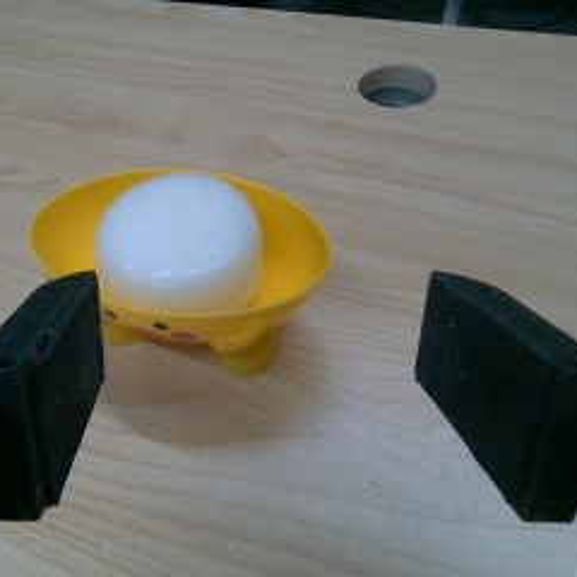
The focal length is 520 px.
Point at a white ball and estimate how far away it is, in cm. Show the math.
Location: (179, 244)
Opposite edges: (97, 242), (260, 242)
Span in the image = 260 - 97 = 163 px
Physical span ≈ 6.3 cm
Distance from the camera = focal length · physical span / span in the image = 520 · 6.3 / 163 = 20.1 cm
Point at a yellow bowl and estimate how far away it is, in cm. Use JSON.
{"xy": [239, 332], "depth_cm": 19.2}
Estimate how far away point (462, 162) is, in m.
0.29
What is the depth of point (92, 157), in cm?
34.3
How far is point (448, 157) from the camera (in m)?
0.30
